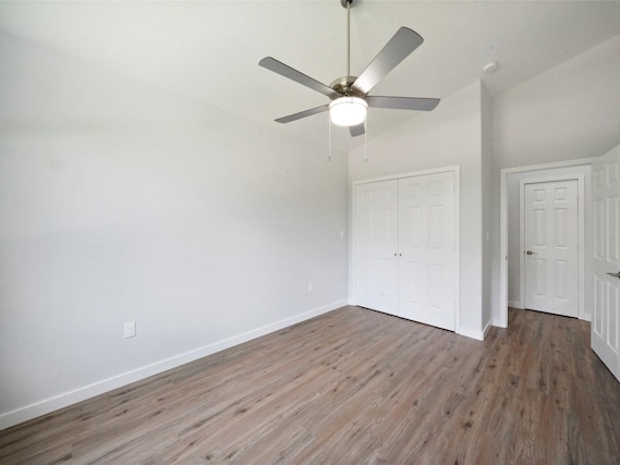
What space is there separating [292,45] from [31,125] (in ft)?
6.36

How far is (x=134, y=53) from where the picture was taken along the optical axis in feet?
6.54

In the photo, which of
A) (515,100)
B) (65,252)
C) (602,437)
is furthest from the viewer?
(515,100)

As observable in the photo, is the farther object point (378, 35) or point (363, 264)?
point (363, 264)

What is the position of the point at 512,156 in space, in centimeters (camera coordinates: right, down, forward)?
(261, -98, 312)

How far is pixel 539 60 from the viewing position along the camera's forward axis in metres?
2.60

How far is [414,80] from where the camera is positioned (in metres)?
2.60

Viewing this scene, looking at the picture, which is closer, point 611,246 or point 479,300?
point 611,246

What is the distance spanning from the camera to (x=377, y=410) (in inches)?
71.4

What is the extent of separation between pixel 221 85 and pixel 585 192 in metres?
4.72

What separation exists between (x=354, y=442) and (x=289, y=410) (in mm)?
525

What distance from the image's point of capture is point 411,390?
2.01 meters

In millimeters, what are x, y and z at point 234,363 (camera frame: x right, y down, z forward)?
(-719, 1275, 2533)

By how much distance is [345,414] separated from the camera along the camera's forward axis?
179 cm

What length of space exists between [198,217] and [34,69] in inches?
57.5

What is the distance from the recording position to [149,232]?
2328 mm

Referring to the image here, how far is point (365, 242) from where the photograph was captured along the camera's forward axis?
400 cm

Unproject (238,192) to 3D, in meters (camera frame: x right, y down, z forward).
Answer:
(-0.78, -0.45, 2.89)

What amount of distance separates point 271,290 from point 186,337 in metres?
1.02

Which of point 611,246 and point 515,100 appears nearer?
point 611,246

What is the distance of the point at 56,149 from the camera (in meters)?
1.94

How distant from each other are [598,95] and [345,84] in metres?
3.17

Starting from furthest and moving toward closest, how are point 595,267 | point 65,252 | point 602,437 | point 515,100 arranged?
1. point 515,100
2. point 595,267
3. point 65,252
4. point 602,437
